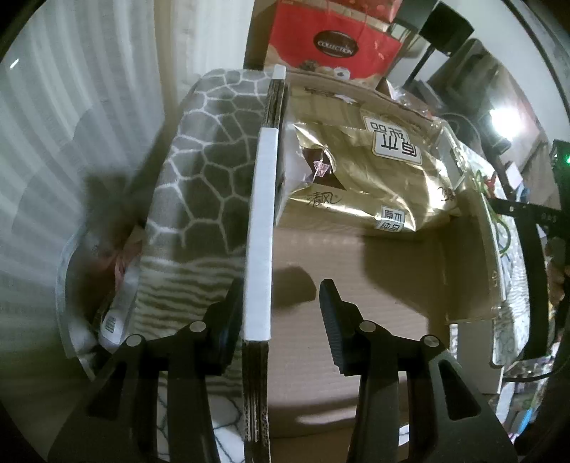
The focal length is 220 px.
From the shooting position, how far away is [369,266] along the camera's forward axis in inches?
5.76

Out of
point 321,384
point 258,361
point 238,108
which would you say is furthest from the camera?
point 238,108

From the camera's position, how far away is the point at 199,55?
189mm

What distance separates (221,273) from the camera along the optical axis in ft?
0.42

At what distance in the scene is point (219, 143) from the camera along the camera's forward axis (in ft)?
0.54

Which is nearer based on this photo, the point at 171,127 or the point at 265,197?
the point at 265,197

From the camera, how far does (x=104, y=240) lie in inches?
12.74

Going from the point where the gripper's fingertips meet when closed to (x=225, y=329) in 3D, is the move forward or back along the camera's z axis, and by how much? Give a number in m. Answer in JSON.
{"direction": "back", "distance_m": 0.058}

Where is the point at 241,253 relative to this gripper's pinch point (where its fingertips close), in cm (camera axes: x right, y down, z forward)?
(-2.7, -1.9, 0.6)

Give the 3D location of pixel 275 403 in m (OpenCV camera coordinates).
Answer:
(-0.005, 0.107, 0.103)

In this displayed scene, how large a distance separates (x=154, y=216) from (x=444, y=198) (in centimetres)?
20.1

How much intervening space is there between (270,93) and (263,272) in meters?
0.11

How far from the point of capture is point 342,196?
0.12 meters

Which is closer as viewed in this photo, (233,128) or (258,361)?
(258,361)

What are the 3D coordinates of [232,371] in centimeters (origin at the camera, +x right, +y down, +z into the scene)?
(-3.0, 8.3, 10.6)

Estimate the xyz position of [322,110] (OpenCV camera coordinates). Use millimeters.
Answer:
(24, -74, 121)

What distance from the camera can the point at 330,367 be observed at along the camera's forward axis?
11.8cm

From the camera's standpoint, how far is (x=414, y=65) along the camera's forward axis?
2.253 ft

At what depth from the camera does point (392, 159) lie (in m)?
0.12

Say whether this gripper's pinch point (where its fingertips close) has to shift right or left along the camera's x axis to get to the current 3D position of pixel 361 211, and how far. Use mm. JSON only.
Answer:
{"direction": "right", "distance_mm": 45}

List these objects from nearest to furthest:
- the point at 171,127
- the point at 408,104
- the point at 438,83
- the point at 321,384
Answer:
the point at 321,384
the point at 171,127
the point at 408,104
the point at 438,83

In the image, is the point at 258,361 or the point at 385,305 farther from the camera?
the point at 385,305

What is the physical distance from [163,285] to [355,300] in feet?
0.41

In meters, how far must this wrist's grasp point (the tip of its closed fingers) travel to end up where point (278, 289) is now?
0.004

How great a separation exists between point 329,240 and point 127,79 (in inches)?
11.49

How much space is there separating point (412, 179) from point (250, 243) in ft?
0.36

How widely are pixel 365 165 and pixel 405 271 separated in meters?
0.09
